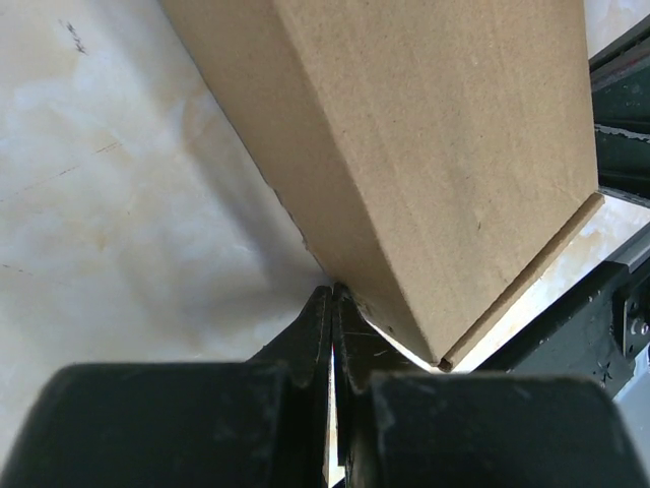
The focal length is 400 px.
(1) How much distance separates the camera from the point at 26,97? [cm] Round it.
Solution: Approximately 9 centimeters.
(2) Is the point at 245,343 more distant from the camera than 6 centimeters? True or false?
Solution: True.
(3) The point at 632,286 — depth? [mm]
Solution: I'd say 292 millimeters.
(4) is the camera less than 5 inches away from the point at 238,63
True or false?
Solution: True.
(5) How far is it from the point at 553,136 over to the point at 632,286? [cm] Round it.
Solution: I get 24 centimeters.
